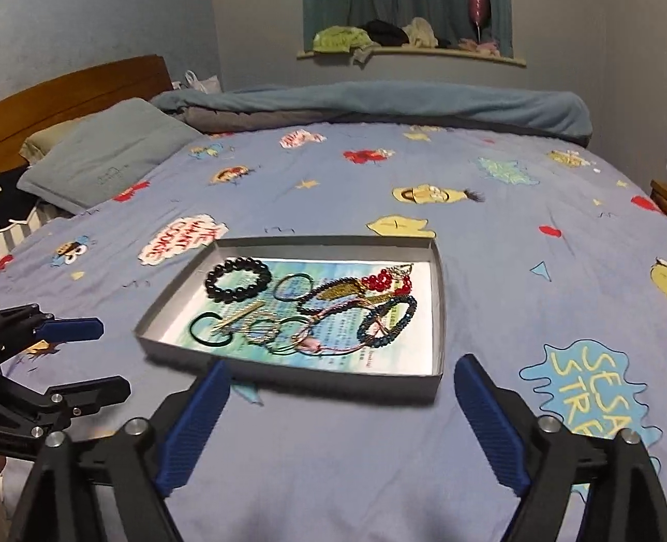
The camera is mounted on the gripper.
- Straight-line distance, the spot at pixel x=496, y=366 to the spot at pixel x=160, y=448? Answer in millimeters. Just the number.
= 254
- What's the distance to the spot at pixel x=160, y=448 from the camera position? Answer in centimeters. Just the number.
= 6.1
